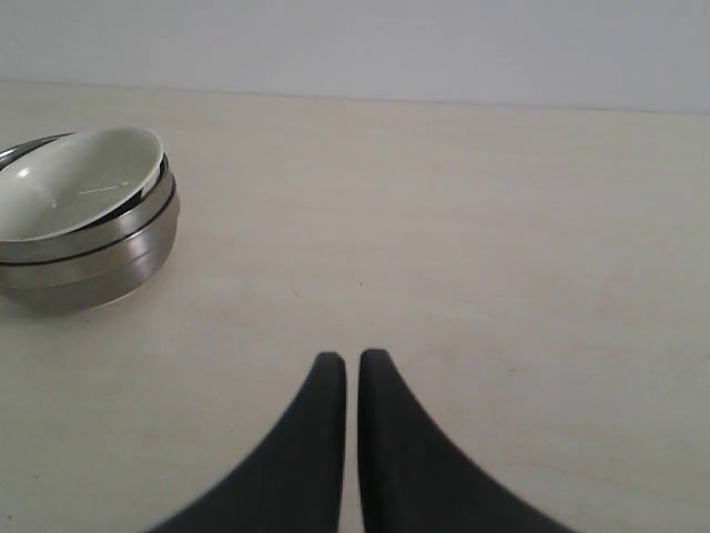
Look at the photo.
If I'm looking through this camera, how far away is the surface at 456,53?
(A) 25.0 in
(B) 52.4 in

A

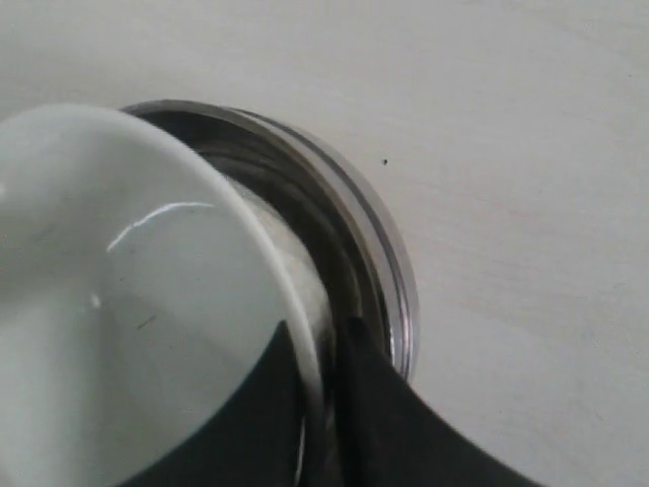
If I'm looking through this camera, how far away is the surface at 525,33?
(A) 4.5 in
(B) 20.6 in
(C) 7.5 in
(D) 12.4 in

C

